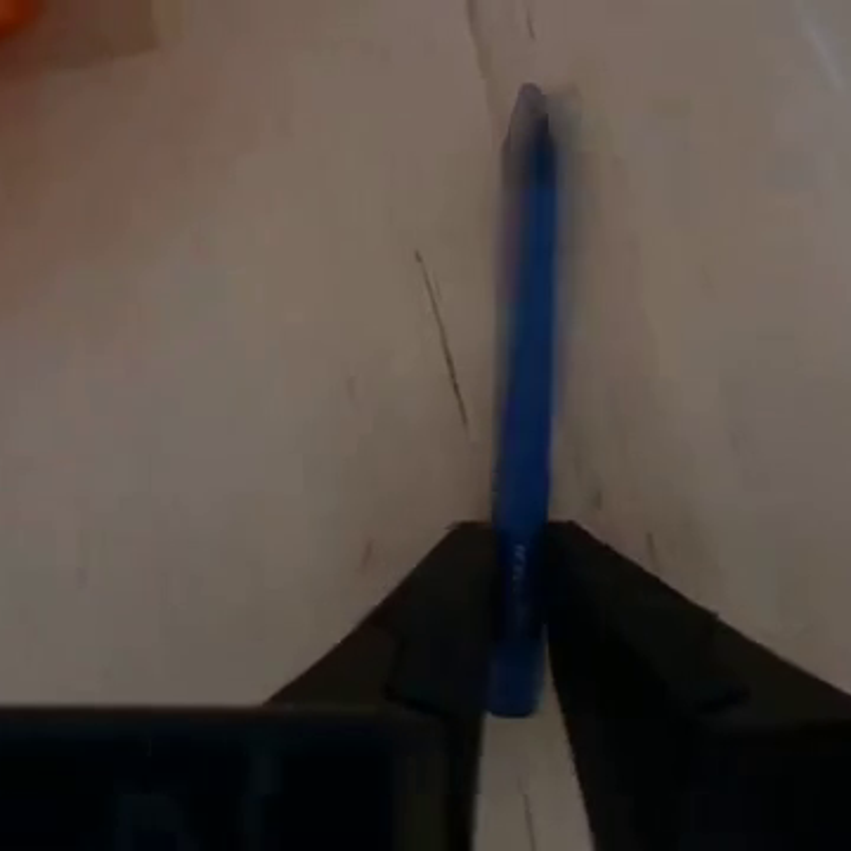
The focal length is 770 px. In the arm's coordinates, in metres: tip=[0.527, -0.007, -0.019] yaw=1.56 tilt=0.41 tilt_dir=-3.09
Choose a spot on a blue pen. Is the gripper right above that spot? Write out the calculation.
Blue pen: pixel (525, 438)
Where the gripper would land: (529, 565)
Offset right in the image: about -0.002 m
Offset up in the image: about 0.016 m
Image right, in the arm's axes = (cos(yaw), sin(yaw)) = (cos(1.56), sin(1.56)) = (0.011, 1.000)
Image up, in the arm's axes = (-sin(yaw), cos(yaw)) = (-1.000, 0.011)
Move = offset right * image right + offset up * image up = -0.002 * (0.011, 1.000) + 0.016 * (-1.000, 0.011) = (-0.016, -0.002) m
Target = tip + move = (0.527, -0.007) + (-0.016, -0.002) = (0.511, -0.009) m
Distance to move = sqrt((-0.016)^2 + (-0.002)^2) = 0.016 m
Lined up (within 0.02 m)? 0.016 < 0.02, so yes
